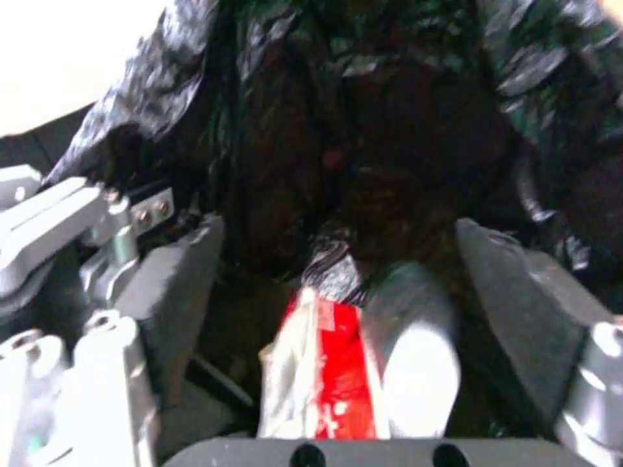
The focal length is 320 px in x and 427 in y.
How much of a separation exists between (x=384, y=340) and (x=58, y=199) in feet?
0.58

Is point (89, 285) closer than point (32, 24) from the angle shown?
Yes

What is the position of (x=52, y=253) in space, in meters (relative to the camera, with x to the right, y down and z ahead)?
(-0.098, 0.005, 0.118)

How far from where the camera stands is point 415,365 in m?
0.19

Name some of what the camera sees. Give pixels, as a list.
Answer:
- clear bottle (411, 343)
- red-and-white packet (324, 370)

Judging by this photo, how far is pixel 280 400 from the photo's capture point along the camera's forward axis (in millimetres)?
219

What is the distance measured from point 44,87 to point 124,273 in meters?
0.39

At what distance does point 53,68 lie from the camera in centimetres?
39.7

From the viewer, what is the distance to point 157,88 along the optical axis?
0.454 ft

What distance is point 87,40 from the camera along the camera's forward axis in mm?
409

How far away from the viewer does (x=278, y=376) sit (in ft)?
0.73

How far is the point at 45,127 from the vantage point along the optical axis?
43.0 centimetres

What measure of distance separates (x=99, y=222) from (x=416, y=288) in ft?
0.59

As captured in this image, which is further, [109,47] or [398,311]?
[109,47]

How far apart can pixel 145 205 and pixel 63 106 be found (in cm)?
39.4

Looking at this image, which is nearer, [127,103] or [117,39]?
[127,103]

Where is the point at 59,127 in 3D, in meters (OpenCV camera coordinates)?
(-0.356, -0.113, 0.442)

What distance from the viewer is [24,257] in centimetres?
10.9
